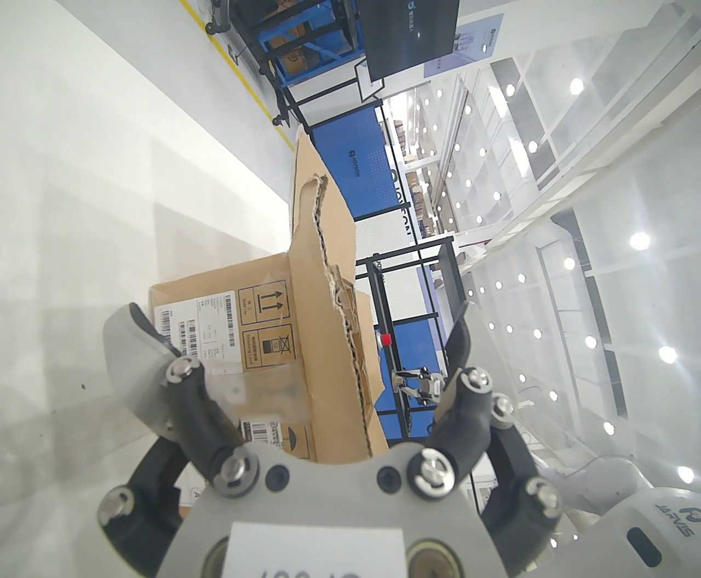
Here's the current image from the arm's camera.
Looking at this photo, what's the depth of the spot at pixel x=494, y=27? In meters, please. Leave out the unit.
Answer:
2.7
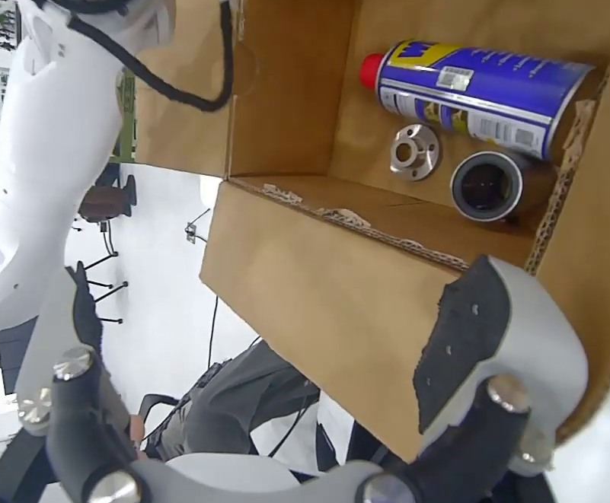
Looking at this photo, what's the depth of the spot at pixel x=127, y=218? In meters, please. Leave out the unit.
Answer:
3.2
